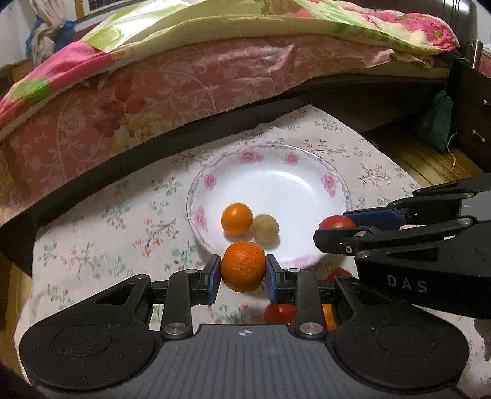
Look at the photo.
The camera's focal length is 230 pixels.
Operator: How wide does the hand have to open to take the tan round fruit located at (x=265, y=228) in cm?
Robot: 2.5cm.
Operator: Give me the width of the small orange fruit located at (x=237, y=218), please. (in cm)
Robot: 3.4cm.
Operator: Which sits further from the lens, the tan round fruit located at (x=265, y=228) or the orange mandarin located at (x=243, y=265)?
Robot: The tan round fruit.
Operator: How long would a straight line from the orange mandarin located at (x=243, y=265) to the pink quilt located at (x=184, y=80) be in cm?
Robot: 27.2cm.
